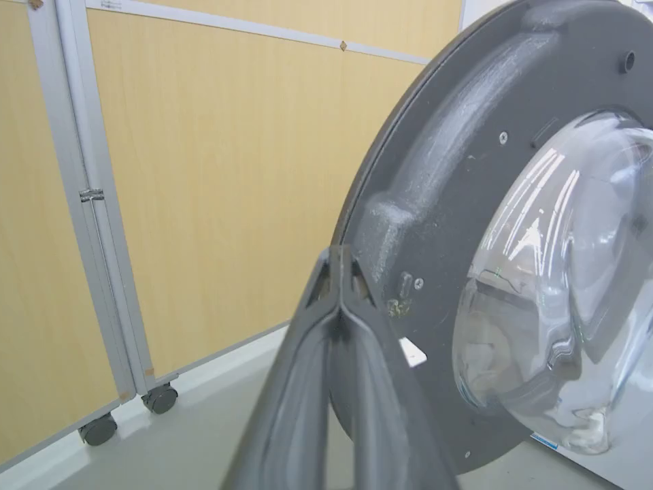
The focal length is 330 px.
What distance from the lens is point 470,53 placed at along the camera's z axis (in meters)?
0.198

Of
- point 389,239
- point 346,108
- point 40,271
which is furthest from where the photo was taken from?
point 346,108

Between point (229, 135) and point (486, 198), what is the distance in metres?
0.583

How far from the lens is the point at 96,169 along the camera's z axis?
54.7cm

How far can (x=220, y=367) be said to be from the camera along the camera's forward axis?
861mm

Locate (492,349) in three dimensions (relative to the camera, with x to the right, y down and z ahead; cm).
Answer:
(12.3, 7.8, 23.9)

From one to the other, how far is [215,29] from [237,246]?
0.435 metres

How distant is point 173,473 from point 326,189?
2.316 feet

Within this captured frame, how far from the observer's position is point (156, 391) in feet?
2.521

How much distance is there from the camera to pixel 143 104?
0.557 metres

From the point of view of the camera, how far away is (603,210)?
0.199 metres

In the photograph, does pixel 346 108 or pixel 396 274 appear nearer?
pixel 396 274

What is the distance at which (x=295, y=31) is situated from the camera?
682mm

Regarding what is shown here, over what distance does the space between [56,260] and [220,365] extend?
0.452 metres

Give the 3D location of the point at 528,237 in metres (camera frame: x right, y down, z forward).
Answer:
(0.133, -0.005, 0.208)

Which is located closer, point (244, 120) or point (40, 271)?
point (40, 271)

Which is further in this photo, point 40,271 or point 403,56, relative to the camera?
point 403,56

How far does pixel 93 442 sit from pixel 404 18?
1250 mm

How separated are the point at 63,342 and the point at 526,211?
733 millimetres

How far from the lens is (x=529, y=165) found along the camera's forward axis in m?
0.222

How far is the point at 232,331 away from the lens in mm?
848

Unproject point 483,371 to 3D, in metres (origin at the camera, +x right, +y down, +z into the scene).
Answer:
(0.123, 0.099, 0.252)

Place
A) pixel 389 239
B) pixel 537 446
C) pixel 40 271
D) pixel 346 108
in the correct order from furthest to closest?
pixel 346 108 → pixel 537 446 → pixel 40 271 → pixel 389 239
